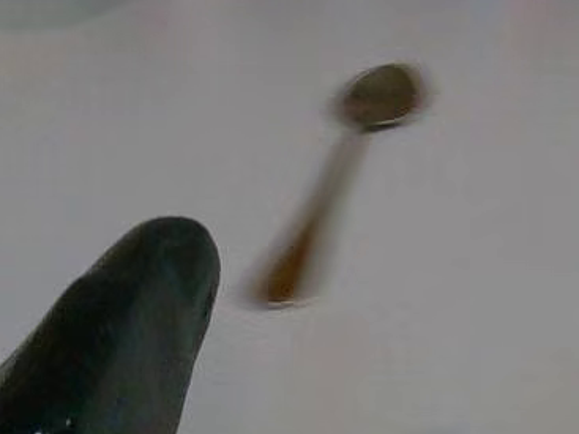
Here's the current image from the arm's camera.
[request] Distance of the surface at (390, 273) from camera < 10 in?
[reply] yes
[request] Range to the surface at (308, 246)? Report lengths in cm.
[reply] 21.0 cm or so.
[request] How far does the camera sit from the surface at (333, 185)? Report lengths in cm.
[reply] Depth: 24.2 cm.
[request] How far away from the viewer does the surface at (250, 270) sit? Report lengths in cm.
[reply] About 20.2 cm from the camera.
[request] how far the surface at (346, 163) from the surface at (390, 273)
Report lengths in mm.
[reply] approx 73 mm
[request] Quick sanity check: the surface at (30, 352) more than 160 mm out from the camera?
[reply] no
